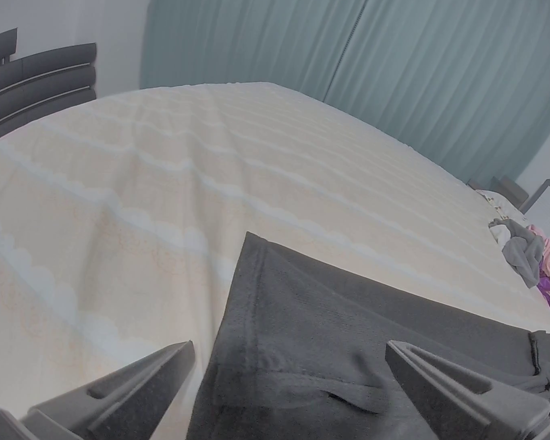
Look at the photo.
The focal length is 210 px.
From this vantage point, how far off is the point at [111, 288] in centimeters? The point at [111, 288] sits about 9.9 centimeters away.
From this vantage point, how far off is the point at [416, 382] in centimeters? The point at [416, 382] sits about 5.1 centimeters away.
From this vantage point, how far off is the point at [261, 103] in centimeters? The point at [261, 103] sits about 56.1 centimeters away.
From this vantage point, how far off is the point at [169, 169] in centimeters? The point at [169, 169] sits about 19.8 centimeters away.
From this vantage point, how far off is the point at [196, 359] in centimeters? The point at [196, 359] sits about 8.8 centimeters away.
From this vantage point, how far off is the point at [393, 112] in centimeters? The point at [393, 112] sits about 122.9 centimeters away.
